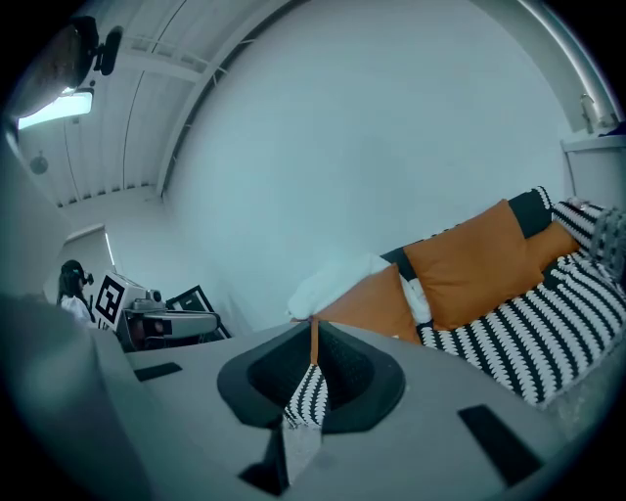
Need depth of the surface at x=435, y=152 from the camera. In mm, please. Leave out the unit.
489
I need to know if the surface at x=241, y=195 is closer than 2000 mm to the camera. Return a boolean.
True
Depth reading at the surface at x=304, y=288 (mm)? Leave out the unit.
864
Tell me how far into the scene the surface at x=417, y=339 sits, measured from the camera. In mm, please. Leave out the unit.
424
